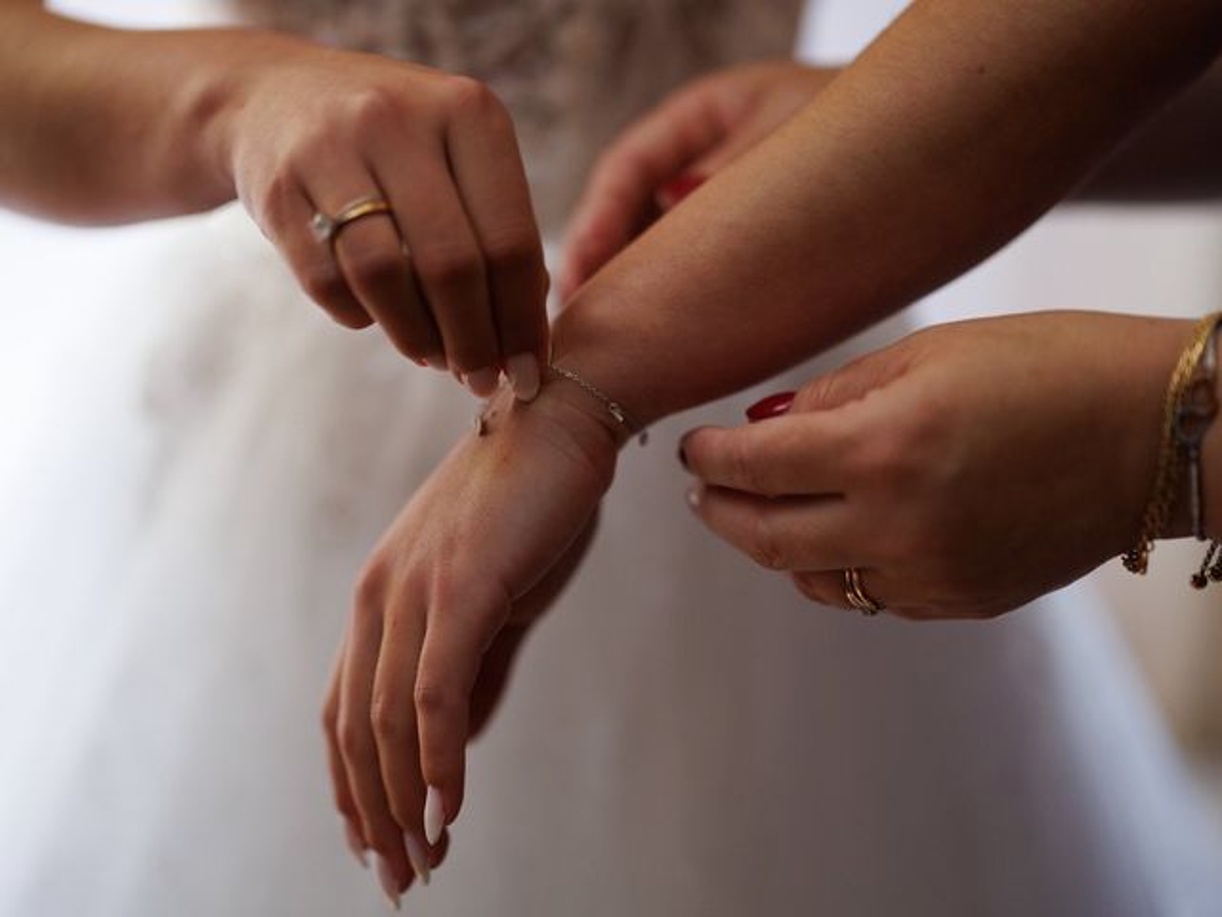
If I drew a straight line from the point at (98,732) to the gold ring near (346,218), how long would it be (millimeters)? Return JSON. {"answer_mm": 259}
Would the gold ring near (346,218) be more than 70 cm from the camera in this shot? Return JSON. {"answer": false}
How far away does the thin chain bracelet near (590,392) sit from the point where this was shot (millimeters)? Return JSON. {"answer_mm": 600}
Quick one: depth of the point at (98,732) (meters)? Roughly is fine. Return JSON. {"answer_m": 0.67}
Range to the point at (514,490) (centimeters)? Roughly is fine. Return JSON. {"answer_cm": 58}
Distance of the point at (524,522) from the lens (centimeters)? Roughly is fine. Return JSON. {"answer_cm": 58}
